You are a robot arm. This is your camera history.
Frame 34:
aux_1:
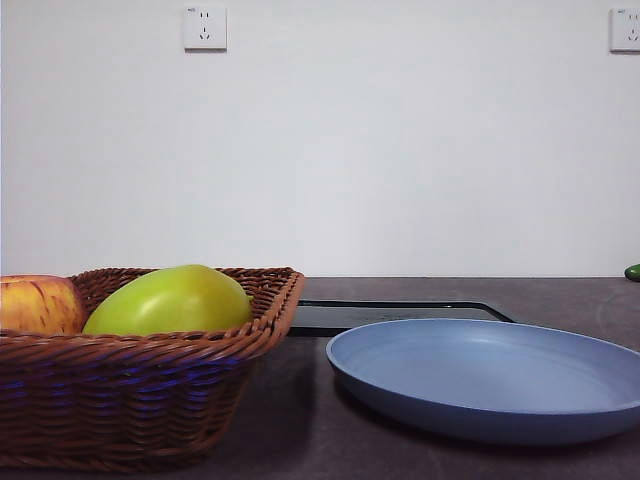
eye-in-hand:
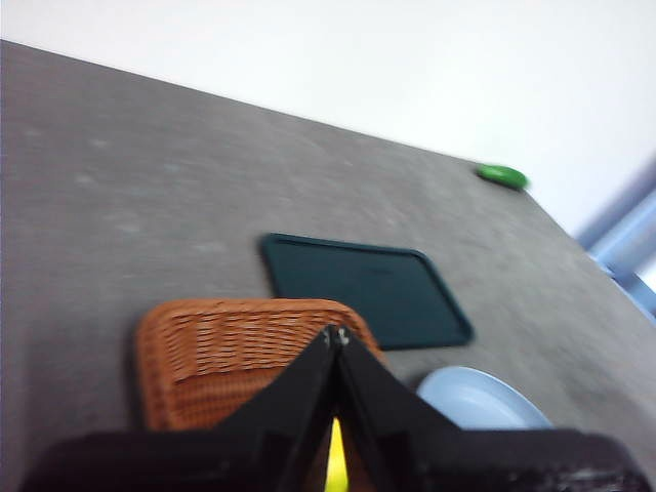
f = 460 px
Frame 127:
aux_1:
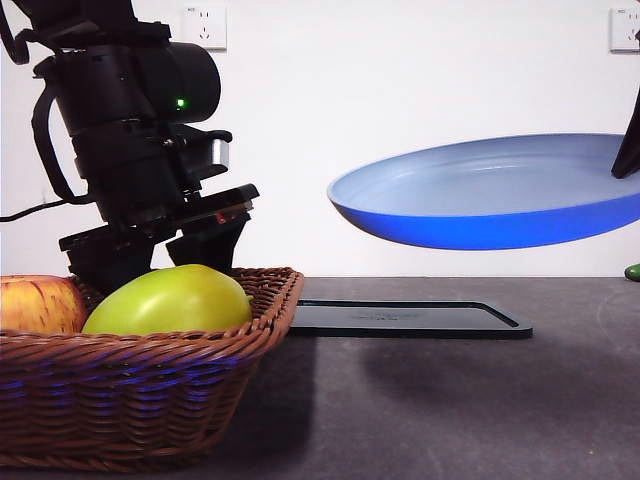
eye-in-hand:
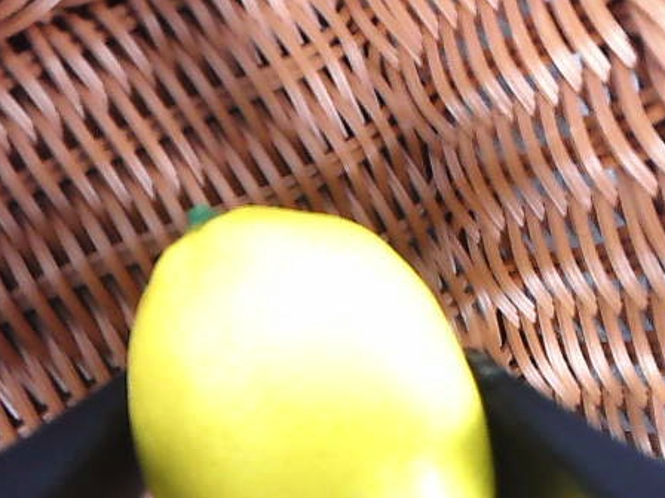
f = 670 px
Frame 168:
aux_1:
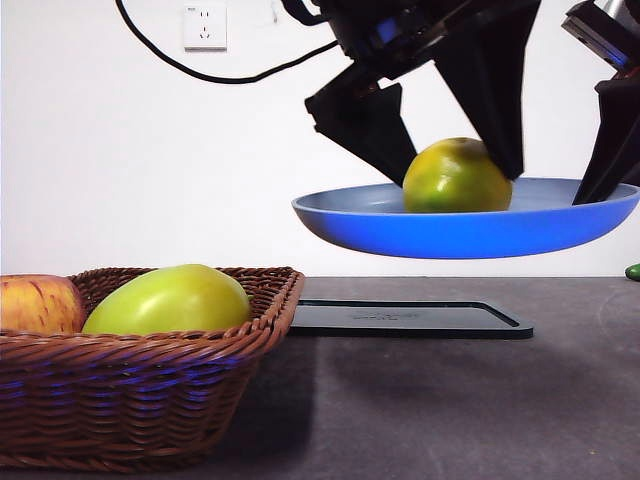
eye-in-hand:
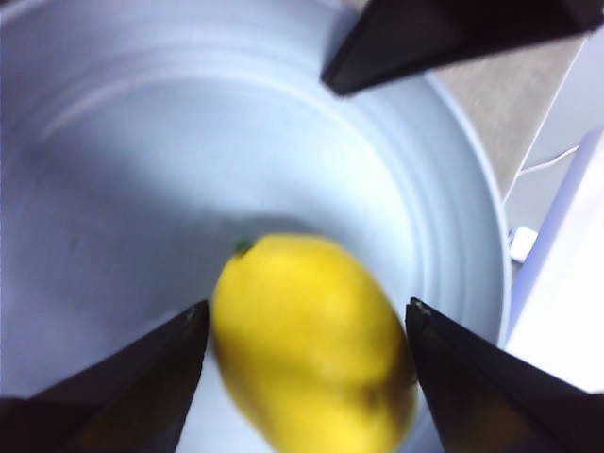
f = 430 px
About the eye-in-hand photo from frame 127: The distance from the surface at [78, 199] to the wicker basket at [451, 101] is 79 millimetres.
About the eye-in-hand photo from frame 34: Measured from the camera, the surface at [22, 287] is 363 millimetres away.
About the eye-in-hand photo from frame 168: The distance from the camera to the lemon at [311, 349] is 110 millimetres.
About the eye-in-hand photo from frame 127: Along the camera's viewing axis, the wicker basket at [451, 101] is 138 millimetres out.
